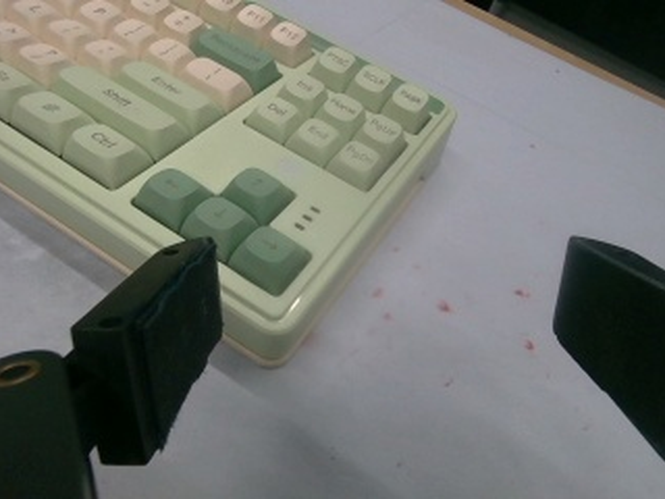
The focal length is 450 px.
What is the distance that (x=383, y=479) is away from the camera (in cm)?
13.0

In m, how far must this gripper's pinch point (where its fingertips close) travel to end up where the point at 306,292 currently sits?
0.036

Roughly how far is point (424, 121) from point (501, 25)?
28.8 centimetres

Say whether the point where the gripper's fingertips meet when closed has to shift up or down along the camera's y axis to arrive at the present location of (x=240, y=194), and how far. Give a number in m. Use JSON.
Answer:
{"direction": "up", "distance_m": 0.025}

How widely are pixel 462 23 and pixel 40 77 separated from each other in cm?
33.2

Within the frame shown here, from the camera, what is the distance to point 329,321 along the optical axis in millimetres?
161

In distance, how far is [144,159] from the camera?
0.156 m

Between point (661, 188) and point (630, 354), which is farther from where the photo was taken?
point (661, 188)

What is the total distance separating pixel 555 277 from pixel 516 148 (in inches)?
3.90

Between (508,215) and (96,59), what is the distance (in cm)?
19.5

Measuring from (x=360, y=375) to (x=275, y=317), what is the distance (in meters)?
0.038

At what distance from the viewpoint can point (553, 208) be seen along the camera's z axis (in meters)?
0.239

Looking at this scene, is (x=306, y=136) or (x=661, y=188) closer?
(x=306, y=136)

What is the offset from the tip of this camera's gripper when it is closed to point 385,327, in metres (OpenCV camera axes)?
(0.006, 0.022, 0.053)

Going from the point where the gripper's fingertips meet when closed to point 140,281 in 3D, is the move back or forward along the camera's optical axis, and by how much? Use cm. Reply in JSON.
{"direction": "back", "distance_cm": 3.4}

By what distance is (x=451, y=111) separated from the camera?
21.7cm

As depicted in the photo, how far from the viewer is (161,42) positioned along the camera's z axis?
192mm

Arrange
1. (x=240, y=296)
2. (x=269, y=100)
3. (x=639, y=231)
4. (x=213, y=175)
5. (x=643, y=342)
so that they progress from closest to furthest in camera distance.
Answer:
(x=643, y=342), (x=240, y=296), (x=213, y=175), (x=269, y=100), (x=639, y=231)

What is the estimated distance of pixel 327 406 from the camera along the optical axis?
5.54 inches

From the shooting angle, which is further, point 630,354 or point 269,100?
point 269,100

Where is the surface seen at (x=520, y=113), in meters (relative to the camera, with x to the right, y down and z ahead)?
(0.128, -0.093, 0.302)

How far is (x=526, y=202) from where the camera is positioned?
23.7 cm

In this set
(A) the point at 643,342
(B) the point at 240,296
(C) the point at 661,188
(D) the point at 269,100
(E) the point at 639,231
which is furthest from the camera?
(C) the point at 661,188

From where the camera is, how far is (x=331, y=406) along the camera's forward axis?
14.1cm

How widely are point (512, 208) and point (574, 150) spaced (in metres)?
0.097

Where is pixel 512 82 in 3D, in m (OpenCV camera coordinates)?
(0.135, -0.125, 0.331)

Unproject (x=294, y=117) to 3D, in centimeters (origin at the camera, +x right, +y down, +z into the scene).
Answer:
(-1.5, -5.2, 18.0)
